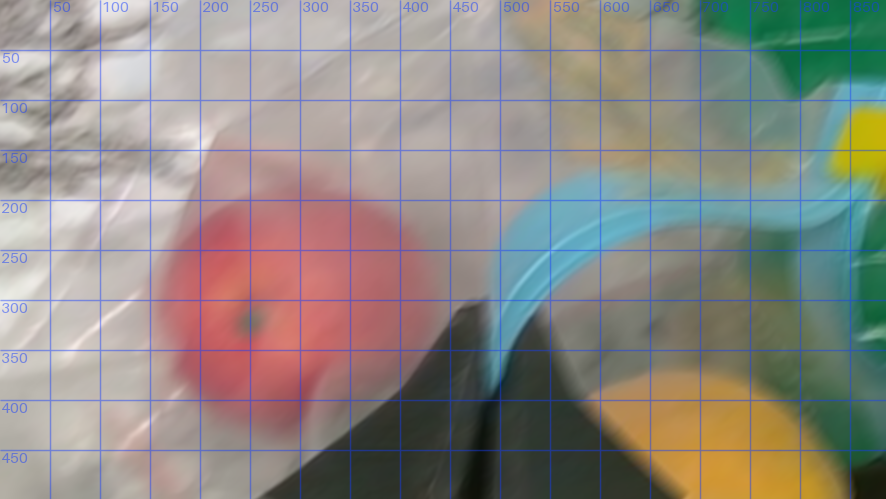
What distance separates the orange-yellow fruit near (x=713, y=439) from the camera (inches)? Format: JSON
{"answer_in": 8.2}

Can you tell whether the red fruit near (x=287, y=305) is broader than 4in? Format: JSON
{"answer": false}

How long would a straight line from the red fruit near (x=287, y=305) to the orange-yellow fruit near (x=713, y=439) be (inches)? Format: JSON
{"answer_in": 4.9}

